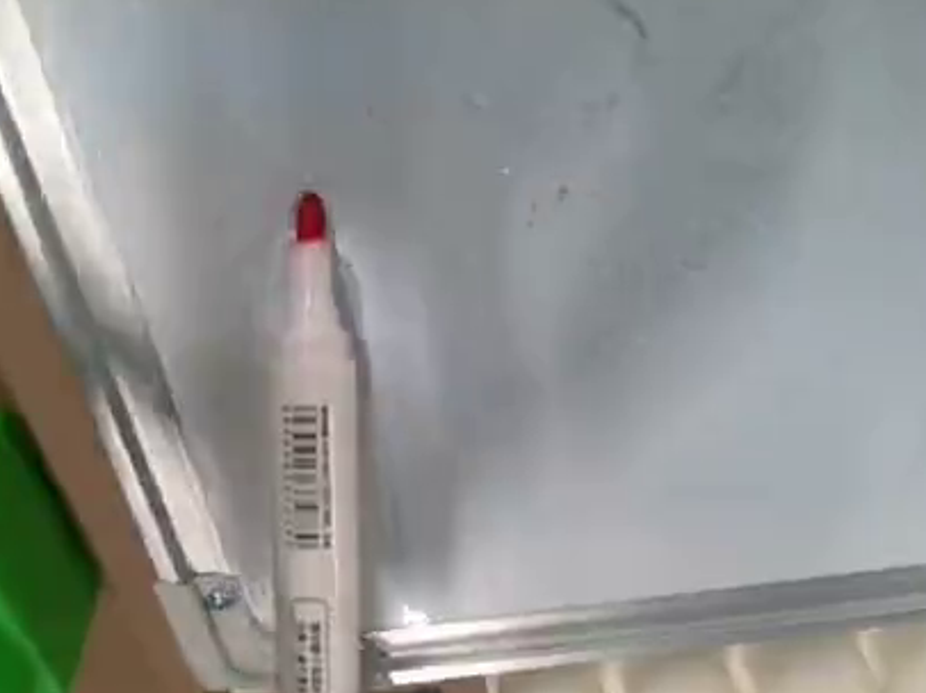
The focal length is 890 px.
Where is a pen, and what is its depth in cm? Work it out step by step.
Location: (318, 632)
Opposite edges: (276, 594), (356, 593)
Size in pixels = sqrt((356 - 276)^2 + (594 - 593)^2) = 80 px
True size ≈ 1.2 cm
Depth = focal length * true size / size in pixels = 890 * 1.2 / 80 = 13.3 cm
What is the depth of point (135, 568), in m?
0.231
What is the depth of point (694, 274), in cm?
15.3
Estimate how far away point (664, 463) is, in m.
0.178
